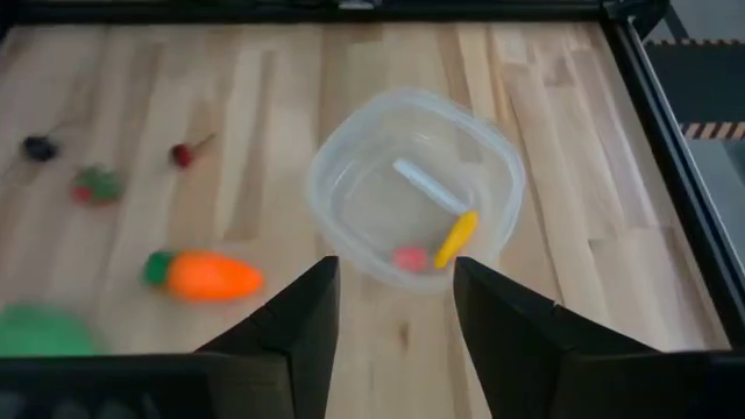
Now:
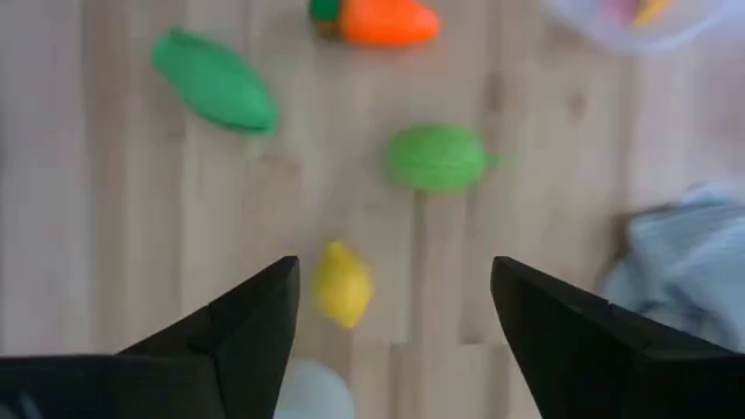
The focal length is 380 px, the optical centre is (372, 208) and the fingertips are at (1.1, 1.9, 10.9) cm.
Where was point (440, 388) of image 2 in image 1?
out of view
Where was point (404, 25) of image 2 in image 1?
[225, 283]
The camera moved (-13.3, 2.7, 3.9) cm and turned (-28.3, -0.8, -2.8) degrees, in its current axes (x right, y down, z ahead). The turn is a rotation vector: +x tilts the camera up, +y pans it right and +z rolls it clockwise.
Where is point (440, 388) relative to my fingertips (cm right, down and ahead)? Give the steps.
In image 1: out of view, so can't triangulate
Estimated depth ≈ 31.1 cm
Right of the camera ≈ 5.7 cm
Down from the camera ≈ 14.9 cm
Offset = (right, down, depth) − fingertips = (5.7, 14.9, 31.1) − (1.1, 1.9, 10.9) = (4.6, 13.0, 20.2) cm
Is that point where the fingertips would close? no
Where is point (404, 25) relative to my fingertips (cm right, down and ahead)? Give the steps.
In image 1: (225, 283)
Lens distortion: small
With the camera's turn undone = (225, 283) rotated by (28.3, 0.8, 2.8) degrees = (228, 83)
Shift in x = 228 − 404 = -176 px
Pixels from centre = 228 − 372 = -144 px
Depth = (focal length × move right − pixels from centre × move ahead) ÷ shift = (380 × (-13.3) − (-144) × 3.9) ÷ (-176) = (-5054 − (-561.6)) ÷ (-176) = -4492.4 ÷ (-176) = 25.5 cm
Right of the camera = (x − centre x) × depth ÷ focal length = (404 − 372) × 25.5 ÷ 380 = 2.1 cm
Down from the camera = (y − centre y) × depth ÷ focal length = (25 − 208) × 25.5 ÷ 380 = -12.3 cm
Offset = (right, down, depth) − fingertips = (2.1, -12.3, 25.5) − (1.1, 1.9, 10.9) = (1.0, -14.2, 14.6) cm
Is that point where the fingertips would close? no
